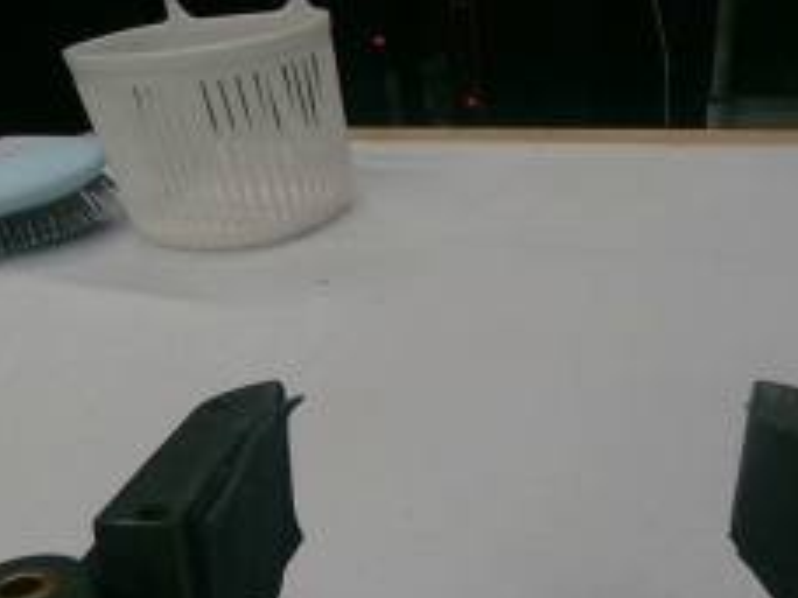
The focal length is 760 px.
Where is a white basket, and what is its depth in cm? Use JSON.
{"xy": [211, 92], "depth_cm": 33.2}
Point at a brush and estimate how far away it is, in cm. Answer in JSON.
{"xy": [8, 204], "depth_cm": 39.8}
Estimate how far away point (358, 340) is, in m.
0.290
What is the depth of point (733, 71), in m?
1.554
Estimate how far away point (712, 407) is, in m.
0.231
